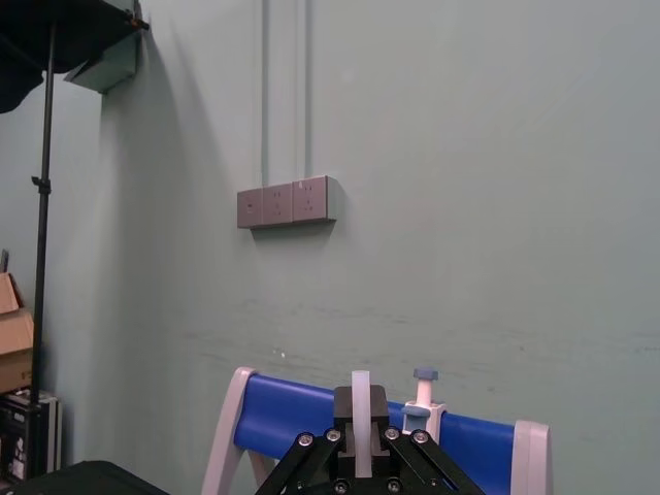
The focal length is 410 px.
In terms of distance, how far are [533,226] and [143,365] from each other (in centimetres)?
116.3

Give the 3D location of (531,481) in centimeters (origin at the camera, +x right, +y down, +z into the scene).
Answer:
(13.1, 15.1, 26.7)

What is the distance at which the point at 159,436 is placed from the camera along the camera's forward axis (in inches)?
46.73

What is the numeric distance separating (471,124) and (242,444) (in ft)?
1.970

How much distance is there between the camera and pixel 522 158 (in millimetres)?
642

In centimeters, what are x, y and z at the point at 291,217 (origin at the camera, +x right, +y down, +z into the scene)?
(-9.1, -7.9, 86.8)

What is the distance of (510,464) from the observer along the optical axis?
28.0cm

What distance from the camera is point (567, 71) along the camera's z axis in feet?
2.003

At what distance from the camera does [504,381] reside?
0.640m

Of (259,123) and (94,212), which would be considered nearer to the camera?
(259,123)

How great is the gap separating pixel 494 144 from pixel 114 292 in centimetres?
127.4

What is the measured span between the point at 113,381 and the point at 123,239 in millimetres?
477

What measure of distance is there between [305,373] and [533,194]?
567mm

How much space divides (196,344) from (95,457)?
2.389 ft

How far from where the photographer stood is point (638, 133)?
556 mm

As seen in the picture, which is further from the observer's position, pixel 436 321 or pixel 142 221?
pixel 142 221

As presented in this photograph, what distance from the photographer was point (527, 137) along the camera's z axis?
0.639 metres

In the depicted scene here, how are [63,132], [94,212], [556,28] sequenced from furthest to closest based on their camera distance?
[63,132]
[94,212]
[556,28]

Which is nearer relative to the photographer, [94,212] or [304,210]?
[304,210]

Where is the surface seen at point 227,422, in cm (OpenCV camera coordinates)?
(-10.8, 17.0, 40.7)

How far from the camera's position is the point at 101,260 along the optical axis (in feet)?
4.733

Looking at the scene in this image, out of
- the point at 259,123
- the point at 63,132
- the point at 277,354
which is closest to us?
the point at 277,354

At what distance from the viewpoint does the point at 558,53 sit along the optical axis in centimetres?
61.9
